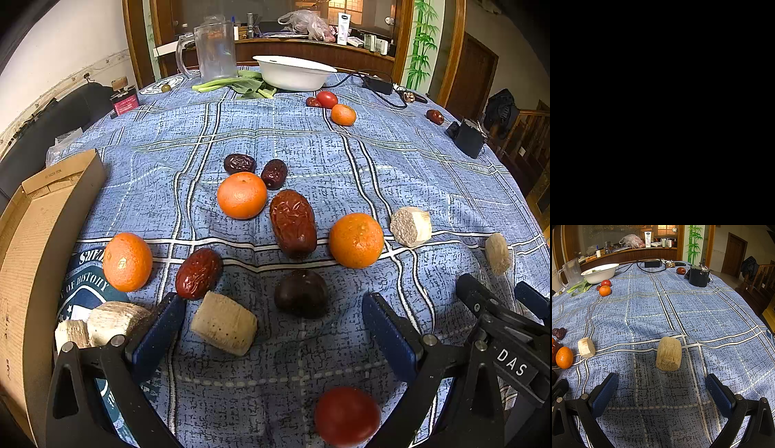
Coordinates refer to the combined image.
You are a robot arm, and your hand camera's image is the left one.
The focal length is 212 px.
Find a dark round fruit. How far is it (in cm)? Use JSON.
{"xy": [301, 293], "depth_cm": 9.7}
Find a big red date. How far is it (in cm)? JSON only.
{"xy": [293, 222], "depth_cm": 11.8}
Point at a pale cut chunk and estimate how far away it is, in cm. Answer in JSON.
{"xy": [224, 322], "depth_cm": 8.1}
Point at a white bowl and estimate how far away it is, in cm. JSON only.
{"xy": [293, 72], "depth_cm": 26.6}
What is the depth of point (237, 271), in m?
0.115
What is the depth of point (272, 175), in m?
0.156
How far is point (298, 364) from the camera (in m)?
0.090
